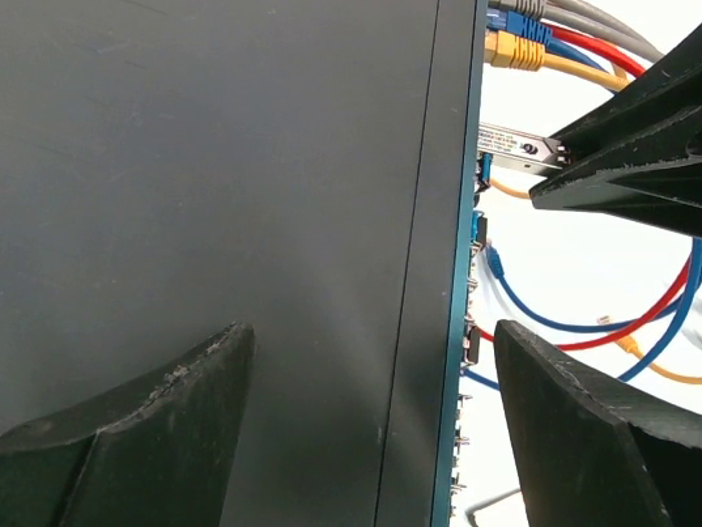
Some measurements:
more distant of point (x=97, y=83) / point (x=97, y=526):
Point (x=97, y=83)
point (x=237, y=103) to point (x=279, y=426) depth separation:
3.5 cm
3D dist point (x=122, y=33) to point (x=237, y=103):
5.1 cm
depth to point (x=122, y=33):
18.7 cm
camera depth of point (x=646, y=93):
16.7 cm
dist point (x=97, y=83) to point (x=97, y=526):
15.5 cm
